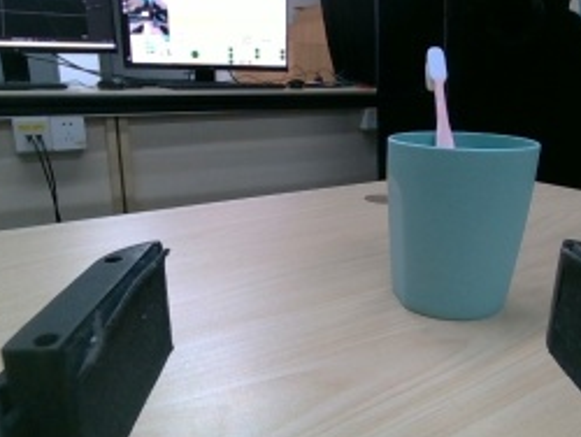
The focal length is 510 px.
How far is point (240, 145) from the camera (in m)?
1.649
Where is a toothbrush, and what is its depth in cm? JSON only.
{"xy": [433, 56], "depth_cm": 35.2}
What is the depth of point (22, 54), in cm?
160.1
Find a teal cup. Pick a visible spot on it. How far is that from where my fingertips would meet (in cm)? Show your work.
Where the fingertips would meet: pixel (352, 270), depth ≈ 11.4 cm
Teal cup: pixel (461, 187), depth ≈ 26.4 cm
Forward = object depth - fingertip depth = 26.4 - 11.4 = 15.0 cm
Right of the fingertips ≈ 7.0 cm
Down from the fingertips ≈ -3.4 cm
Total distance = √(forward² + right² + down²) = √(15.0² + 7.0² + (-3.4)²) = 16.9 cm
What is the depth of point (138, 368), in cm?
8.5
